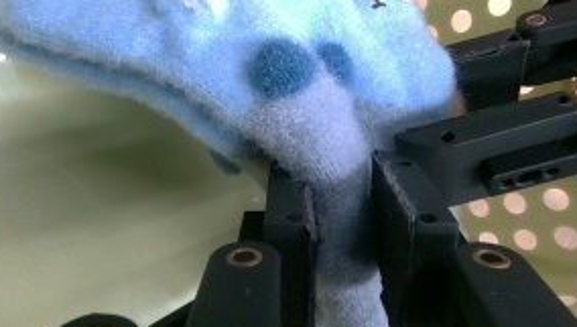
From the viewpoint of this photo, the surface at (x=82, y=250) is 13.6 centimeters away.
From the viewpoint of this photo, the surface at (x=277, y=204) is 8.1 centimeters away.
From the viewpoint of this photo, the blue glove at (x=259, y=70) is 8.8 centimeters away.
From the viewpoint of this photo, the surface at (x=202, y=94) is 8.6 centimeters away.
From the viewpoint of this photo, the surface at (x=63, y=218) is 13.5 centimeters away.
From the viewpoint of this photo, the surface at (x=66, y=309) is 13.2 centimeters away.
